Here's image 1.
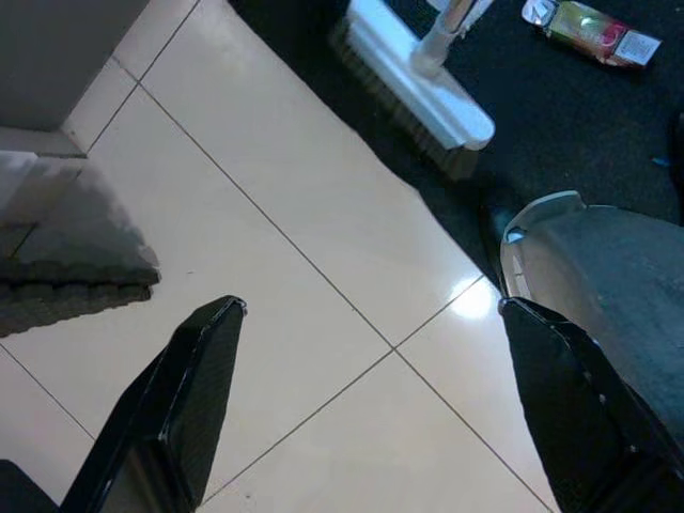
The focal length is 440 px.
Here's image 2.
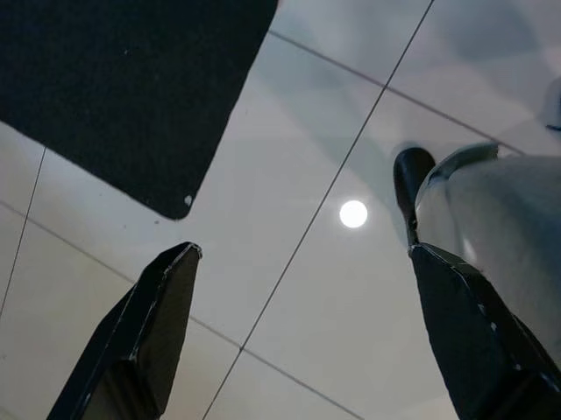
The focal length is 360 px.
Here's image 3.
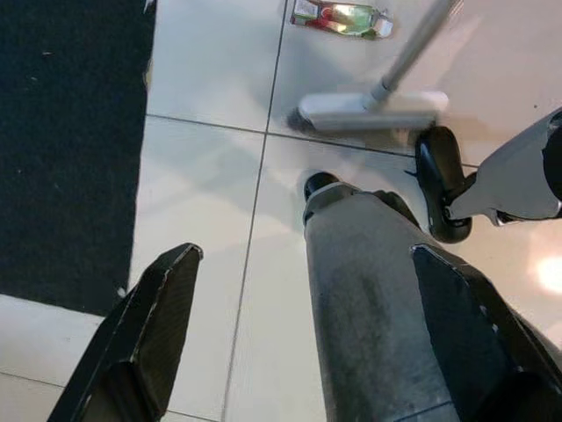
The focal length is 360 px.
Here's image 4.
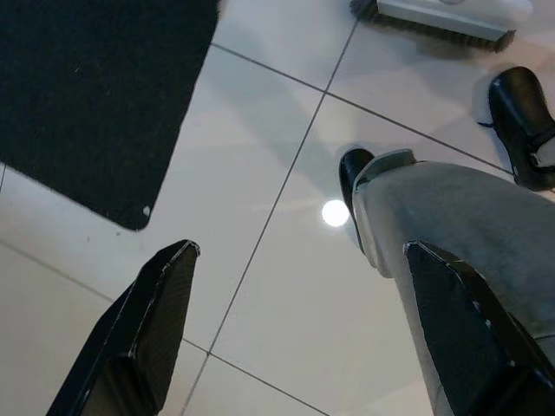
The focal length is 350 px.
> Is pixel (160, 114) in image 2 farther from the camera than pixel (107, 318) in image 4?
yes
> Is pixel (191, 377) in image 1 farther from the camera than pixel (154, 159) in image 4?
no
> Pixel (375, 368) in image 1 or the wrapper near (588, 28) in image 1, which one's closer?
the wrapper near (588, 28) in image 1
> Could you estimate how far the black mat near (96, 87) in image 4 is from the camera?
roughly 657 mm
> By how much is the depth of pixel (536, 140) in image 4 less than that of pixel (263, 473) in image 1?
209 mm
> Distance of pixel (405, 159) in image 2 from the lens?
roughly 574 mm
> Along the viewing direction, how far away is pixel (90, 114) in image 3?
roughly 626 mm
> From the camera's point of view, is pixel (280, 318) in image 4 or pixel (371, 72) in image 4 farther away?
pixel (280, 318) in image 4
